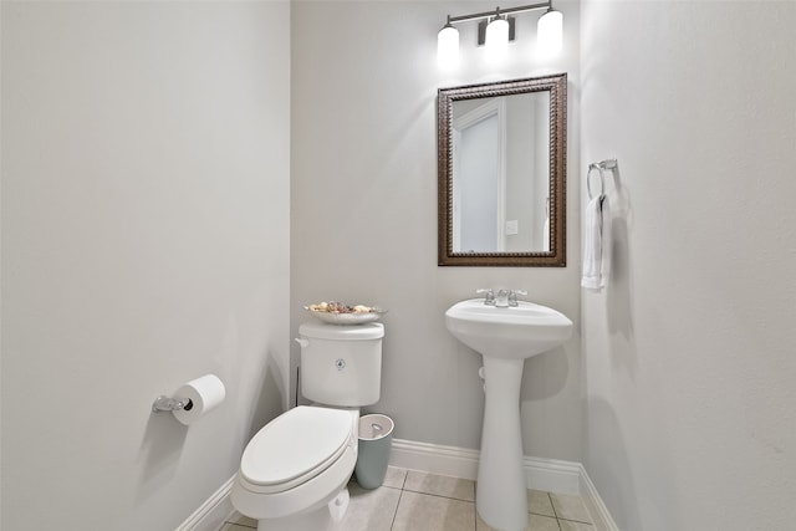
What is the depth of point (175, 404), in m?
1.008
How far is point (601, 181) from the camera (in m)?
1.176
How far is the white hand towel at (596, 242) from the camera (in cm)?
107.3
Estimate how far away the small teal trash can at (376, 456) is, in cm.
142.0
